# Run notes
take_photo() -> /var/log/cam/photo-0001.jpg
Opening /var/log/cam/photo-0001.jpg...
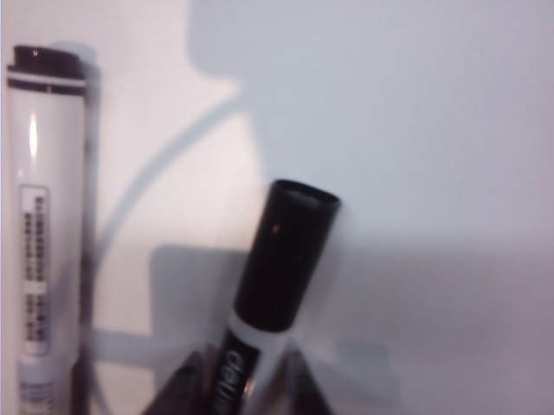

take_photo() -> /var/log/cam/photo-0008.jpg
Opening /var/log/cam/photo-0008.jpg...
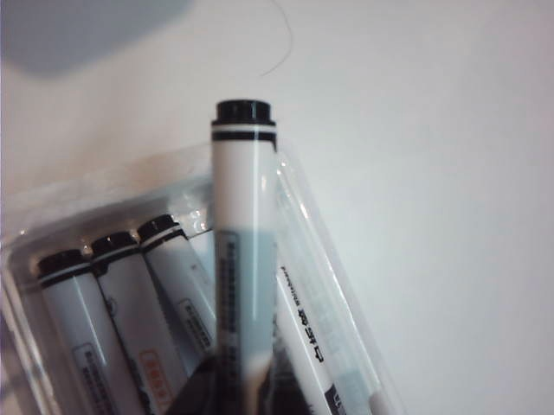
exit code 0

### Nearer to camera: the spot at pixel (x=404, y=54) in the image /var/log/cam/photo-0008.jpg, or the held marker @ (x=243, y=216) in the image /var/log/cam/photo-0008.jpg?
The held marker @ (x=243, y=216) in the image /var/log/cam/photo-0008.jpg, it seems.

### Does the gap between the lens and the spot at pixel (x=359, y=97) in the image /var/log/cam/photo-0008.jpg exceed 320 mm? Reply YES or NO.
NO.

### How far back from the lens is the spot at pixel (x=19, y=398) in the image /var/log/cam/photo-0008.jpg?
Somewhere near 123 mm.

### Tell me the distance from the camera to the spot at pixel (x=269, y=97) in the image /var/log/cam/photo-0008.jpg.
Looks like 180 mm.

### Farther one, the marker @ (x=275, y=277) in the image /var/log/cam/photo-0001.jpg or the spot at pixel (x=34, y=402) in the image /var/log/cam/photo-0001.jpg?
The spot at pixel (x=34, y=402) in the image /var/log/cam/photo-0001.jpg is the farther one.

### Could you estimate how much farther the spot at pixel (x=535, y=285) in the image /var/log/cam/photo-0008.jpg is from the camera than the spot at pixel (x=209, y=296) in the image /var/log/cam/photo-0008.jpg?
by 83 mm

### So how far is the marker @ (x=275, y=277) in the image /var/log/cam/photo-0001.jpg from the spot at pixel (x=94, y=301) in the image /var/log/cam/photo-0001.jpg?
I get 60 mm.

